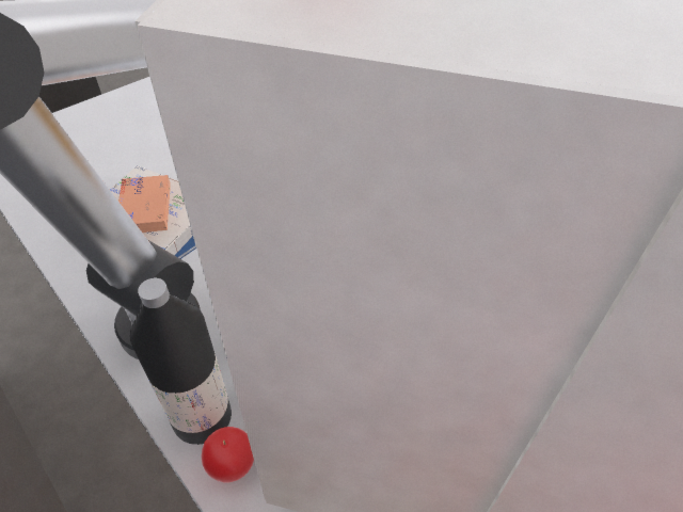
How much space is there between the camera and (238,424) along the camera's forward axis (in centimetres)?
86.3

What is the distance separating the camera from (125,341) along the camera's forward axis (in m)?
0.916

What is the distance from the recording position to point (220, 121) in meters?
0.308

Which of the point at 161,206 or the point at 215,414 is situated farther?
the point at 161,206

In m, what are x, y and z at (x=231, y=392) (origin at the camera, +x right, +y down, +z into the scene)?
(-0.171, 0.211, 0.898)

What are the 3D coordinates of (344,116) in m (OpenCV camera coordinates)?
(0.001, -0.069, 0.286)

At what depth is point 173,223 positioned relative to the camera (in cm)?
108.2

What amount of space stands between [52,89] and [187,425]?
201.4 cm

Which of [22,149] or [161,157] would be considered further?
[161,157]

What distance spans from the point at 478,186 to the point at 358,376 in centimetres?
22.8

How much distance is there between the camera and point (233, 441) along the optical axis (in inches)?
30.62

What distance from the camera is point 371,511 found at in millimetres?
706

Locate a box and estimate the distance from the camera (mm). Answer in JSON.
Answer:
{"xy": [146, 202], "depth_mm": 1083}

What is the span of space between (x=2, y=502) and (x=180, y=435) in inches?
15.47

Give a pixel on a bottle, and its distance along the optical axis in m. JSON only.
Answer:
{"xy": [179, 363], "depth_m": 0.680}

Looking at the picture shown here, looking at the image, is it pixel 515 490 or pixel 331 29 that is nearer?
pixel 331 29

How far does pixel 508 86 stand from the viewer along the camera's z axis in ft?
0.825

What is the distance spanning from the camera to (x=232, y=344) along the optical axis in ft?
1.590

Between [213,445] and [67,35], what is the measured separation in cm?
52.0
